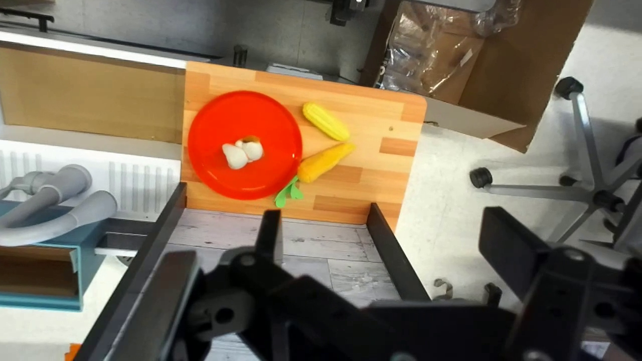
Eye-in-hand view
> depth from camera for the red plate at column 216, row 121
I'd estimate 0.59 m.
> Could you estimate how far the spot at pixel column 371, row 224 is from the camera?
About 0.66 m from the camera.
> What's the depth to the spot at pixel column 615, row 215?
1.14 m, roughly.
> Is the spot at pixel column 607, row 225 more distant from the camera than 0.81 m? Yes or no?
Yes.
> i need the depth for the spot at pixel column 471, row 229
Estimated at 1.32 m.
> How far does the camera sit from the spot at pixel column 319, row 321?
It's roughly 0.08 m from the lens.
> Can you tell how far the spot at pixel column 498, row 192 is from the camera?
1.20 m from the camera.
